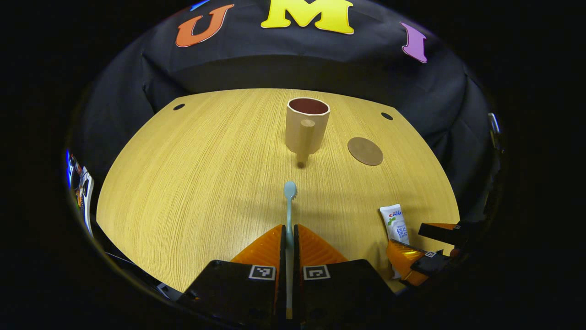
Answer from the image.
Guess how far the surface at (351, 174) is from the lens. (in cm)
~24.8 centimetres.
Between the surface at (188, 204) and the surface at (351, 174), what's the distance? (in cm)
~28.5 centimetres.
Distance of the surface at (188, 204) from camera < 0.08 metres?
No.
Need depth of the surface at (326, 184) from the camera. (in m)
~0.233 metres.
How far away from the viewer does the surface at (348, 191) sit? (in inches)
~8.9 inches.
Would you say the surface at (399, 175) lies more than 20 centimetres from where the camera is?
Yes.
